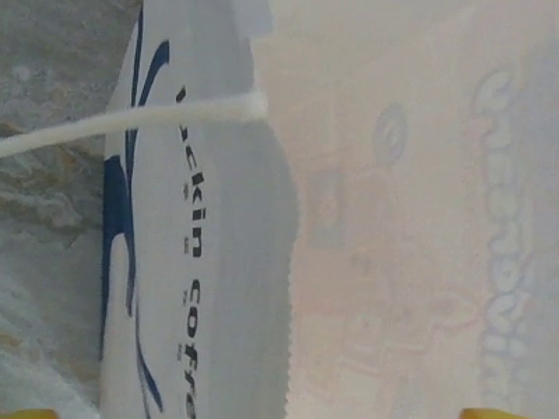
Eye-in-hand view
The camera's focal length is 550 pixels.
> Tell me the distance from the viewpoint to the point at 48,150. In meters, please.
0.355 m from the camera.
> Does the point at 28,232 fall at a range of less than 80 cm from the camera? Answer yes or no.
Yes
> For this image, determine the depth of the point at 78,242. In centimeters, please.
The point at 78,242 sits about 35.8 cm away.
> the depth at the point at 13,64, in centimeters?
The depth is 34.8 cm.
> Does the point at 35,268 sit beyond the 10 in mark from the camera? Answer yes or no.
Yes
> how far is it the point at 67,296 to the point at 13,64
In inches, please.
It comes to 6.1 in.
